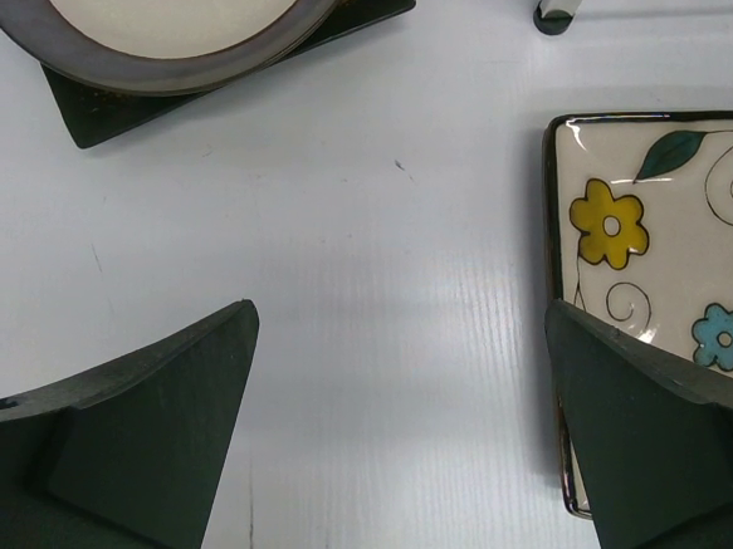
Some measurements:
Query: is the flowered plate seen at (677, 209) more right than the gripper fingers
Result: yes
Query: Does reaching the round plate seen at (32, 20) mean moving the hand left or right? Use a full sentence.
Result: In the photo, the round plate seen at (32, 20) is found to the left of the gripper.
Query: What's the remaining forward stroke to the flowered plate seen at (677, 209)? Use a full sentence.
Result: Looking down the gripper's axis, the fingertips are behind the flowered plate seen at (677, 209) by 0.110 m.
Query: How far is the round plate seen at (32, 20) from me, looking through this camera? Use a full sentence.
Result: From the viewpoint of this photo, the round plate seen at (32, 20) is 0.256 m away.
